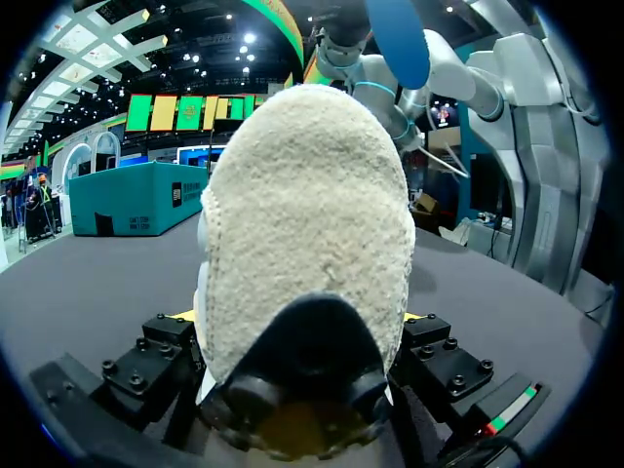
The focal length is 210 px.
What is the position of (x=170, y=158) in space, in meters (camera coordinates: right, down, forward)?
(-3.606, -1.998, 4.373)

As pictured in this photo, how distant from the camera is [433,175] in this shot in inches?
143.83

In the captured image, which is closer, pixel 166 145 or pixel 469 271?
pixel 469 271

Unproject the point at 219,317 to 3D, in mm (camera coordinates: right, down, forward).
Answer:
(-22, 22, 48)

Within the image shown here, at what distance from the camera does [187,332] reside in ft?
0.207

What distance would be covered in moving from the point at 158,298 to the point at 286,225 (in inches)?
6.77

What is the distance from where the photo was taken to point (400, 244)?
5.3cm

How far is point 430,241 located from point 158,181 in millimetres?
557

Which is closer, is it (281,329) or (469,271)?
(281,329)

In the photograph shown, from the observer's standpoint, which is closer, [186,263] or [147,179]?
[186,263]

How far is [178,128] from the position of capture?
428.0 centimetres

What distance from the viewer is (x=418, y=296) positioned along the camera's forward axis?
17.3cm

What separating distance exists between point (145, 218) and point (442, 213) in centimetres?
425.1

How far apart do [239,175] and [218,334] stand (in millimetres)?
43

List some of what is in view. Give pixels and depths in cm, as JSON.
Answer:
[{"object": "shoe", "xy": [307, 195], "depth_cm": 5.0}]

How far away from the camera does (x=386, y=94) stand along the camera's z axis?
13.74 inches

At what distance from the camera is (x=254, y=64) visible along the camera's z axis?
12.638 feet

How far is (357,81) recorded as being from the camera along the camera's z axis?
363 millimetres
